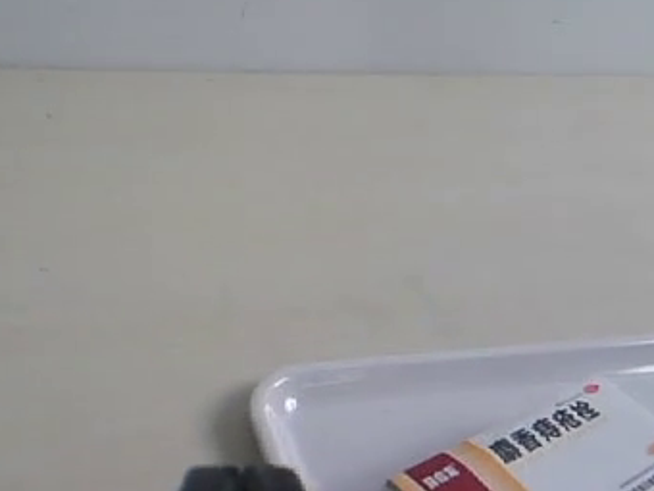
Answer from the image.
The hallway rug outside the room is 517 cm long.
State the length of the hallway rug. The hallway rug is 517 cm long.
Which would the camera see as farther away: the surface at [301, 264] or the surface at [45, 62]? the surface at [45, 62]
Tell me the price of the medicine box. I can't tell the price of the medicine box from this photo.
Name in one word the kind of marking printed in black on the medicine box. Text
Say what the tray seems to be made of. Glossy plastic
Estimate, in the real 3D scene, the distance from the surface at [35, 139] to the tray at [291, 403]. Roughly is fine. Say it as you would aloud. twenty-six centimetres
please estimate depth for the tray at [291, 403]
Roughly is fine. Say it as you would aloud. forty centimetres
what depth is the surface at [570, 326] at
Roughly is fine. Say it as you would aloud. forty-nine centimetres
